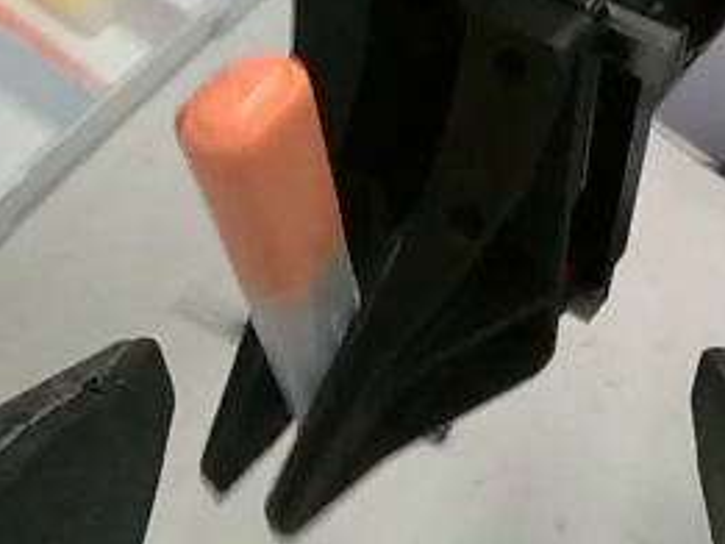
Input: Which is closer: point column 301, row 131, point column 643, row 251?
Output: Point column 301, row 131
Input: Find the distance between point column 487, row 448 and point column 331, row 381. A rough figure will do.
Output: 13 inches
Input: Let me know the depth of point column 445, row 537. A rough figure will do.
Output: 20 inches
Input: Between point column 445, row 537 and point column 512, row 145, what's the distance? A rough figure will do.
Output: 13 inches
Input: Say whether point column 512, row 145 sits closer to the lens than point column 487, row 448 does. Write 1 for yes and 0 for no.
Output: 1
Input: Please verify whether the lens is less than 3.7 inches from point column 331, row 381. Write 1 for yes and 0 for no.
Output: 0
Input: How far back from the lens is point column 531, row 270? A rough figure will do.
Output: 9 inches
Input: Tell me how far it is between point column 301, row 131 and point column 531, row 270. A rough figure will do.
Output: 3 inches
